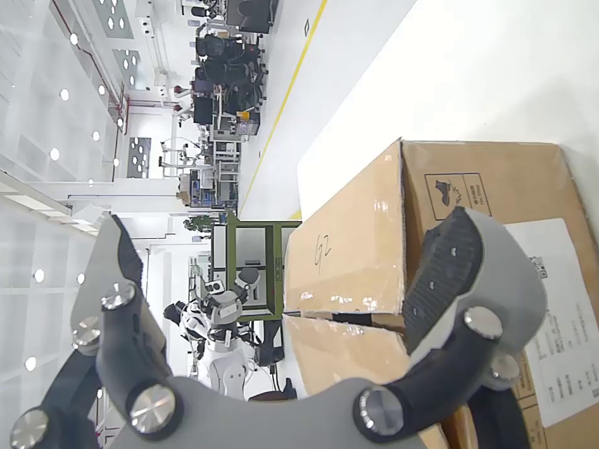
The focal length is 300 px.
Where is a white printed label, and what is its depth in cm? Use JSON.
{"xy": [565, 335], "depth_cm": 20.0}
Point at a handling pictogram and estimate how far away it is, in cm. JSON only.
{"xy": [454, 194], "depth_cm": 21.4}
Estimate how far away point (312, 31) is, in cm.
286.0
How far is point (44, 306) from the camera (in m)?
4.90
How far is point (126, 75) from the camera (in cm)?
645.2
